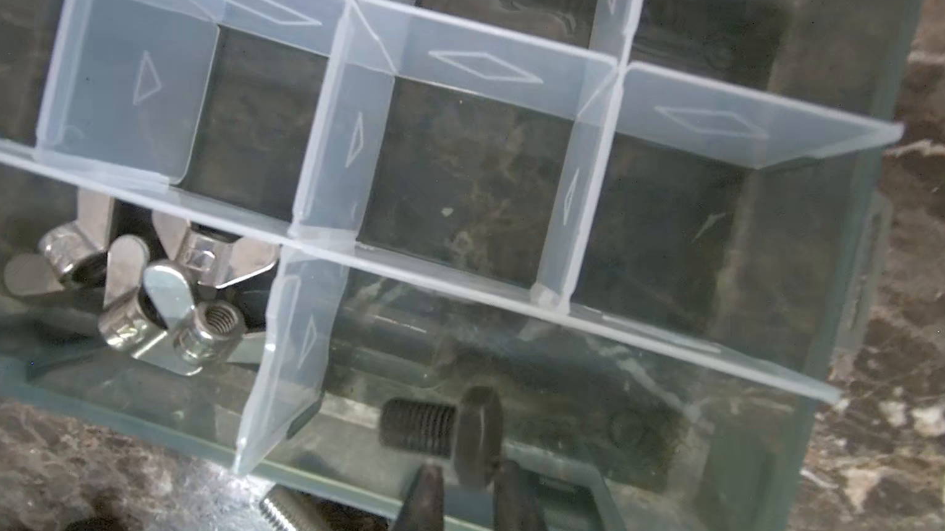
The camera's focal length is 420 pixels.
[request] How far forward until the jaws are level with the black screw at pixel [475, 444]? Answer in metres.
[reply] 0.010 m forward.
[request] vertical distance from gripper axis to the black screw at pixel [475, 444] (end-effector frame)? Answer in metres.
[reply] The black screw at pixel [475, 444] is 0.001 m up.
